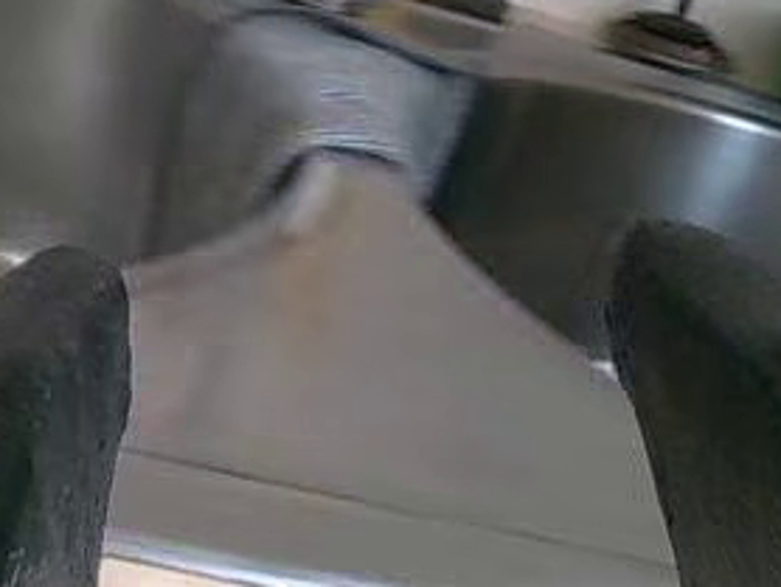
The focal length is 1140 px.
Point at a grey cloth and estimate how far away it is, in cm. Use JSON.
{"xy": [285, 91], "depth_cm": 40.7}
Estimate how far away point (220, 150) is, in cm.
43.9
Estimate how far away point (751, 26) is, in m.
0.685
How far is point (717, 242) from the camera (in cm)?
9.6
